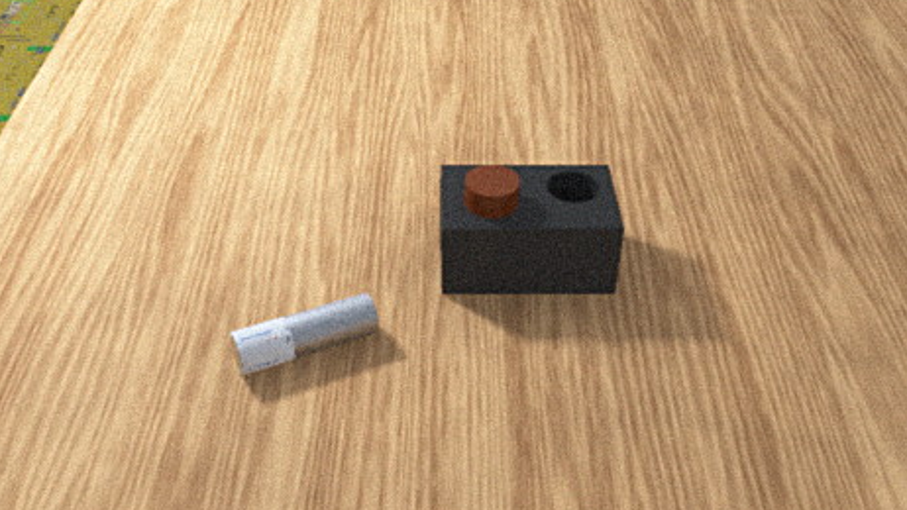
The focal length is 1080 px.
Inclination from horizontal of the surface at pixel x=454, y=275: 90 deg
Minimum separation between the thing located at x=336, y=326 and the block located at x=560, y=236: 41 millimeters
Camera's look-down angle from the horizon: 40 deg
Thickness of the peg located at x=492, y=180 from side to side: 28 millimeters
